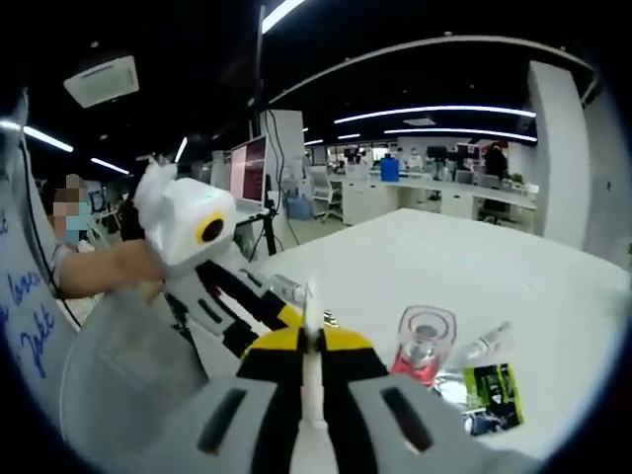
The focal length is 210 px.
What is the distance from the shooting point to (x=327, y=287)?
1.457 feet

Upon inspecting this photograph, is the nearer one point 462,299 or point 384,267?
point 462,299

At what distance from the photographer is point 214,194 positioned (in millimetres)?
143

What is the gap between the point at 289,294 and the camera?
0.409 meters

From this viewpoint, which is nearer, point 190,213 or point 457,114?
point 190,213

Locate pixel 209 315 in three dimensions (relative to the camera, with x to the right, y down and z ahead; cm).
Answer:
(-8.2, 6.3, 14.1)

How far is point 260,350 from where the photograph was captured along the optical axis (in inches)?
3.11

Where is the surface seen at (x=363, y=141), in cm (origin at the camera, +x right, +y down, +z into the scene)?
(132.8, -251.8, 503.5)

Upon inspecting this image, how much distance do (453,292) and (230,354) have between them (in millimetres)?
443

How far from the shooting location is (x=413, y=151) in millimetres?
4678

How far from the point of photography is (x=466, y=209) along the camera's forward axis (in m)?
1.772

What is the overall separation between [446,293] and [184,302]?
449mm

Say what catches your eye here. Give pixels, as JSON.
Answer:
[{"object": "green-black sachet", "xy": [491, 387]}, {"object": "clear-capped pink bottle", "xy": [423, 344]}, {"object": "tube", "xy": [308, 306]}, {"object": "small clear bottle", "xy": [486, 344]}]

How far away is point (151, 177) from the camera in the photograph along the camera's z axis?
0.374 ft

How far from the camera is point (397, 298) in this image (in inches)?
14.92

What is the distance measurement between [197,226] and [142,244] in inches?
2.88

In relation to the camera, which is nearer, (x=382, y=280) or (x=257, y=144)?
(x=382, y=280)

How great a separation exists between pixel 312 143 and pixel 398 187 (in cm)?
333.3
